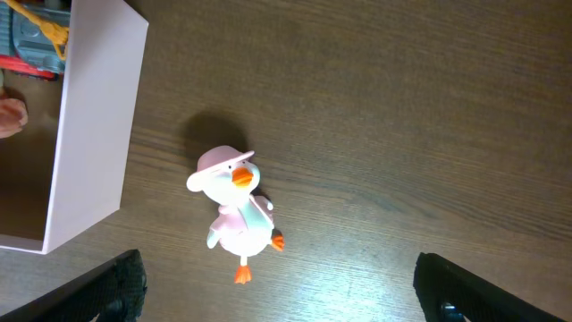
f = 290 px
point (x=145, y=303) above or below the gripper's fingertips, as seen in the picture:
below
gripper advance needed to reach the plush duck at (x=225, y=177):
5.7 in
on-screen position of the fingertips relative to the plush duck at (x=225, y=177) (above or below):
below
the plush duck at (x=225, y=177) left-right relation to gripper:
left
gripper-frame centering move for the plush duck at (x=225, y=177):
left by 2.0 in, down by 1.8 in
